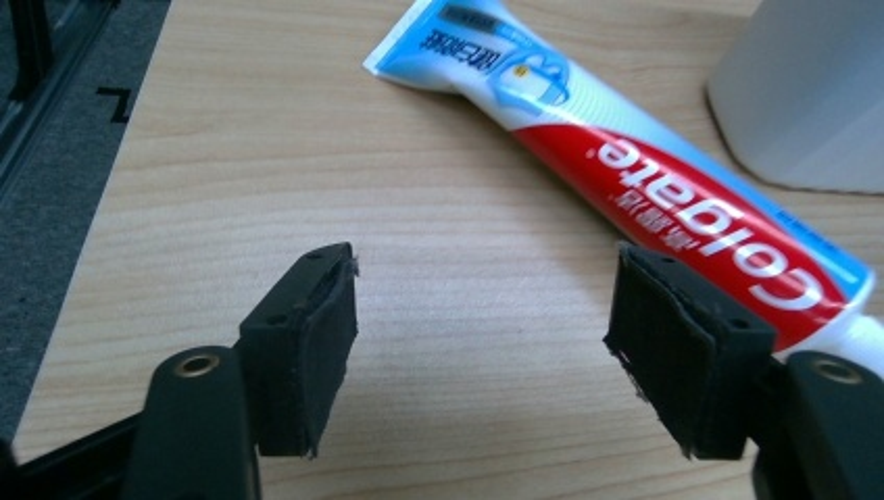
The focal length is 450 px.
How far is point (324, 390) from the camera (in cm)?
7.8
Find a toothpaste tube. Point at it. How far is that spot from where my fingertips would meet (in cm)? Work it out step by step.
Where the fingertips would meet: pixel (480, 280), depth ≈ 11.4 cm
Toothpaste tube: pixel (459, 46), depth ≈ 17.2 cm
Forward = object depth - fingertip depth = 17.2 - 11.4 = 5.8 cm
Right of the fingertips ≈ -0.3 cm
Down from the fingertips ≈ -8.5 cm
Total distance = sqrt(forward^2 + right^2 + down^2) = sqrt(5.8^2 + (-0.3)^2 + (-8.5)^2) = 10.3 cm
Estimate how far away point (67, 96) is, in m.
0.93
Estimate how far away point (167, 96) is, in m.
0.17
